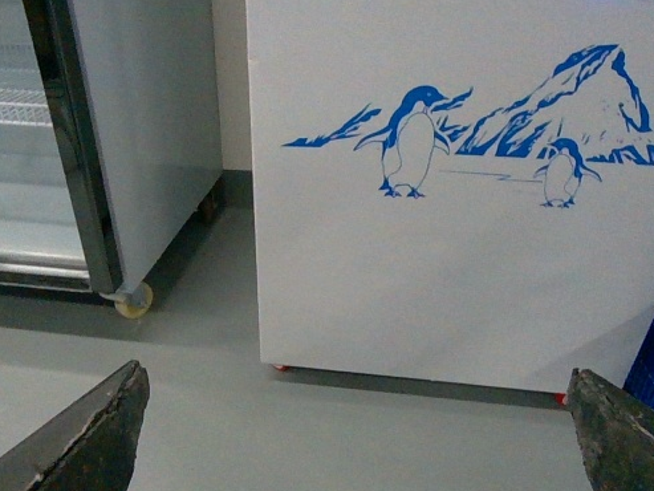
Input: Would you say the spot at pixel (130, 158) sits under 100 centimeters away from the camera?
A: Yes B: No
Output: A: Yes
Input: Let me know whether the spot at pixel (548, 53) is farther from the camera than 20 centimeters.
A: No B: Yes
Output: B: Yes
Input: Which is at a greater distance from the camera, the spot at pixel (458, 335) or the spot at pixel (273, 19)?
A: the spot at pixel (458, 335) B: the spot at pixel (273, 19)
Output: A: the spot at pixel (458, 335)
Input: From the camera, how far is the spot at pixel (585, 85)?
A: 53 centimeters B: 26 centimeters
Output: A: 53 centimeters
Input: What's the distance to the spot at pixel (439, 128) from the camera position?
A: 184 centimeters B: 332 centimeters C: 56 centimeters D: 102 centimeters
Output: C: 56 centimeters
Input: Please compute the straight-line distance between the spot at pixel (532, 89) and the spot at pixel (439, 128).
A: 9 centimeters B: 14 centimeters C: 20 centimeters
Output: A: 9 centimeters
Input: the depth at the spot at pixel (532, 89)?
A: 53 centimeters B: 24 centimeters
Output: A: 53 centimeters
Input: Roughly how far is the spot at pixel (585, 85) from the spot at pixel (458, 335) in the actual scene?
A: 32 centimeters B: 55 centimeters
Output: A: 32 centimeters
